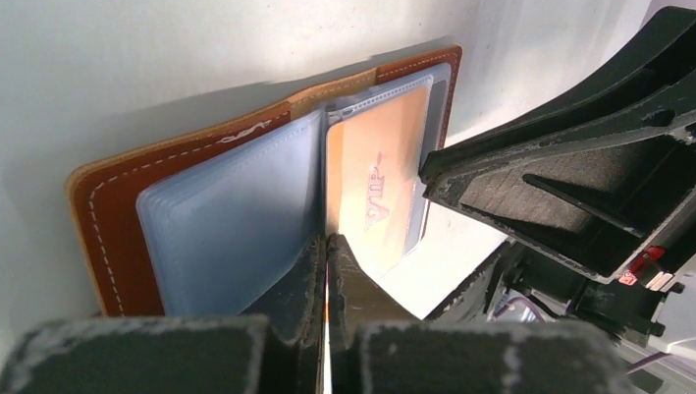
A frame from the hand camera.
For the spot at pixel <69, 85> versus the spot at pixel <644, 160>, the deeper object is the spot at pixel <644, 160>.
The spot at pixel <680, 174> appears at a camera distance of 157 millimetres.
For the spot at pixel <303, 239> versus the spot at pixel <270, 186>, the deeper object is the spot at pixel <303, 239>.
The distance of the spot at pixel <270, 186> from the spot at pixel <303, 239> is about 31 millimetres.
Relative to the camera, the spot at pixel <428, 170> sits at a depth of 174 millimetres.
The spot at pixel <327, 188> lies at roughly 138 millimetres from the camera.
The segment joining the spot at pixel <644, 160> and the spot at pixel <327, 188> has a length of 123 millimetres.
